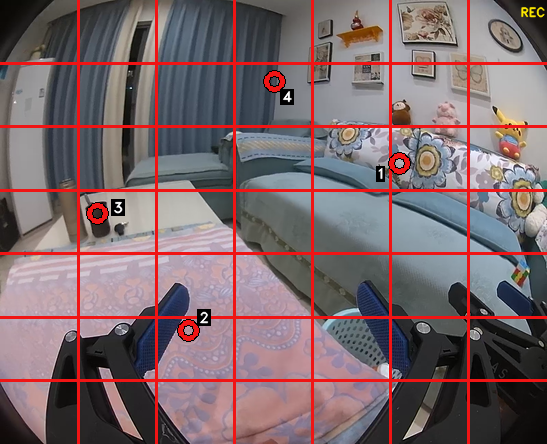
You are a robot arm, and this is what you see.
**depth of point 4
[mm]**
about 2200mm

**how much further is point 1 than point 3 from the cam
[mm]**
about 505mm

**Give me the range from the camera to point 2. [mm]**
about 260mm

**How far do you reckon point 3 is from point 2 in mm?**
about 461mm

